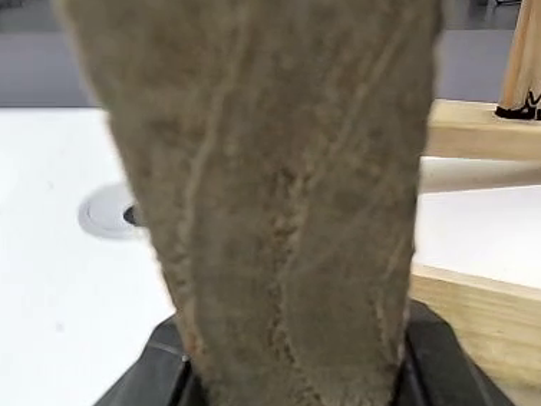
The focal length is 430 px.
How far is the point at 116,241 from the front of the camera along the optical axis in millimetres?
235

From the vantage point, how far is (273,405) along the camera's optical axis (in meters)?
0.064

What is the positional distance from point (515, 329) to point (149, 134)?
0.367ft

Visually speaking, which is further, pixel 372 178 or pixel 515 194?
pixel 515 194

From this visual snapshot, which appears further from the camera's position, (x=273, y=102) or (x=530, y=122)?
(x=530, y=122)

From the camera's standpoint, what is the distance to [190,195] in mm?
56

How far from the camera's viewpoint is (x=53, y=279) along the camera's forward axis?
0.212 meters

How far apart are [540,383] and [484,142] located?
192mm

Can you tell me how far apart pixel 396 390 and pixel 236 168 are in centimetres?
4.1

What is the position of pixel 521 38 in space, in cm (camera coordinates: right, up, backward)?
(15.0, 9.7, -26.7)

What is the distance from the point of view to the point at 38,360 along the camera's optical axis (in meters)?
0.169

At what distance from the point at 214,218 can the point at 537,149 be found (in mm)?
268

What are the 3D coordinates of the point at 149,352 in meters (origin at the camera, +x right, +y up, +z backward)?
(-0.019, -0.023, -0.066)

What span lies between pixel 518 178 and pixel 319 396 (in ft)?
0.842

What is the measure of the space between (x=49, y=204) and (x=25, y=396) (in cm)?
14.0

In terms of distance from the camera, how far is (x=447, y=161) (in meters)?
0.293

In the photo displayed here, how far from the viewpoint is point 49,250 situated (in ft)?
0.760

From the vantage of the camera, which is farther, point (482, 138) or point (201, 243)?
point (482, 138)

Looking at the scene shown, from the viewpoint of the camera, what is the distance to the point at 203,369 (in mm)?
63

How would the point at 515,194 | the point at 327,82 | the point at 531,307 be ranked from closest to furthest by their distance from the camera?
1. the point at 327,82
2. the point at 531,307
3. the point at 515,194

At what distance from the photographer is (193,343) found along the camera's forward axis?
0.202 feet

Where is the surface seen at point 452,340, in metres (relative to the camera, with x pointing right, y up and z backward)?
(0.028, -0.021, -0.063)

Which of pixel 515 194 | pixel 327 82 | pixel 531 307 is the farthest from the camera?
pixel 515 194
